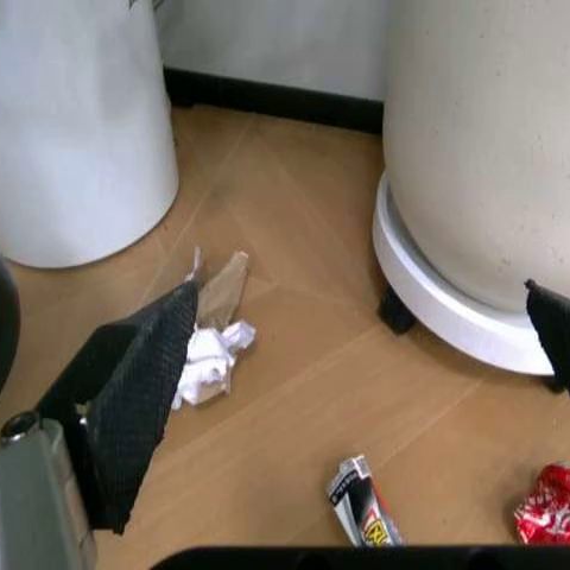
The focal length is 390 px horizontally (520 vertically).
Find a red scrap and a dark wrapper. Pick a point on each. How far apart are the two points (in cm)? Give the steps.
Red scrap: at (562, 505), depth ≈ 40.6 cm
Dark wrapper: at (360, 511), depth ≈ 41.9 cm
Offset across the image ≈ 21.4 cm
Depth offset = 41.9 − 40.6 = 1.3 cm
Total distance = √(offset across the image² + depth offset²) = √(21.4² + 1.3²) = 21.4 cm
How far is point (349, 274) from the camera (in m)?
0.657
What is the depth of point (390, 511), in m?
0.448
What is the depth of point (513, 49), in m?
0.317
